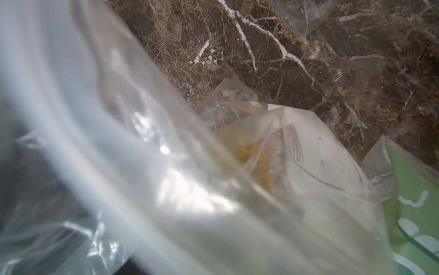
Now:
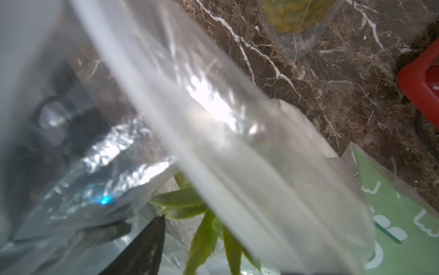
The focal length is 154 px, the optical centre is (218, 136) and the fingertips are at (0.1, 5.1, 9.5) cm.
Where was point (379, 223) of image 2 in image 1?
[426, 247]
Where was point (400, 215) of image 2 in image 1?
out of view
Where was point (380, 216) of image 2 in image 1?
[426, 237]
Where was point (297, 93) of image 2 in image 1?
[310, 77]
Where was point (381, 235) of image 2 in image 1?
[429, 262]
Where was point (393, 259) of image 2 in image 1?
out of view
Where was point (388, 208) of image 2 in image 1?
[436, 225]
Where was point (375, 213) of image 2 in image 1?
[418, 233]
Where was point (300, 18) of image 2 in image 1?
out of view
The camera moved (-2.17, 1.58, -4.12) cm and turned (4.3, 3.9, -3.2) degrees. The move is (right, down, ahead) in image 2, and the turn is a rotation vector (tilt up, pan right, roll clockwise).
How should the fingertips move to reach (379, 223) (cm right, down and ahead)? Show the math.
Match in image 1: (426, 247)
Lens distortion: small
With the camera's turn undone = (426, 247) rotated by (-4.3, -3.9, 3.2) degrees = (403, 266)
Disparity in y = 266 - 223 = 43 px
Pixels from centre = 266 - 136 = 130 px
Depth = (focal length · move down - pixels from centre · move ahead) / disparity = (154 · 1.58 - 130 · (-4.12)) / 43 = (243.32 - (-535.6)) / 43 = 778.92 / 43 = 18.1 cm
Right of the camera ≈ 19.0 cm
Down from the camera ≈ 9.6 cm
Offset = (right, down, depth) - fingertips = (19.0, 9.6, 18.1) - (0.1, 5.1, 9.5) = (18.9, 4.5, 8.6) cm
Is that point where the fingertips would close? no
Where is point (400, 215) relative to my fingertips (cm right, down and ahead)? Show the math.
Match in image 1: out of view, so can't triangulate
Depth by eye ≈ 17.7 cm
Right of the camera ≈ 21.0 cm
Down from the camera ≈ 8.5 cm
Offset = (right, down, depth) - fingertips = (21.0, 8.5, 17.7) - (0.1, 5.1, 9.5) = (20.9, 3.4, 8.2) cm
Is that point where the fingertips would close? no
